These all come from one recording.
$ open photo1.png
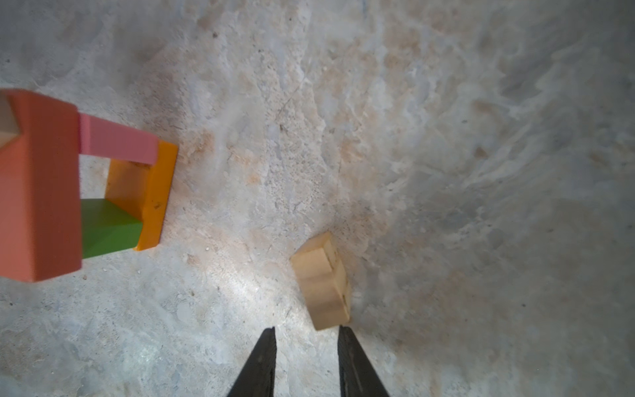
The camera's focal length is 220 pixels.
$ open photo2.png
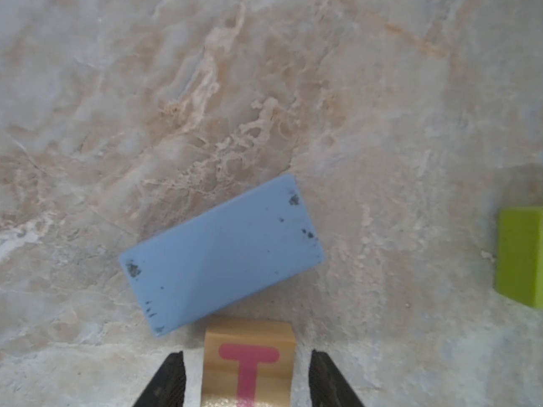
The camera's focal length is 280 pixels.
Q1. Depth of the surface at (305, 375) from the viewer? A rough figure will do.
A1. 11 cm

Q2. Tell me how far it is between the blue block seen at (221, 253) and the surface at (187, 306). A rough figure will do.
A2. 2 cm

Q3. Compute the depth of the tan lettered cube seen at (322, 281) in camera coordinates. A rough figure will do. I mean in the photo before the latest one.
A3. 9 cm

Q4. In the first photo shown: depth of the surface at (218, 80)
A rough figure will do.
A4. 12 cm

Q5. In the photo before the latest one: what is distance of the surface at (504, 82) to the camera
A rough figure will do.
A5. 9 cm

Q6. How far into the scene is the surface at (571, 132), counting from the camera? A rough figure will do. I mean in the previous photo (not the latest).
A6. 9 cm

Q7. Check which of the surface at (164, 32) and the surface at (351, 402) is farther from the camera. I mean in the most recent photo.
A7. the surface at (164, 32)

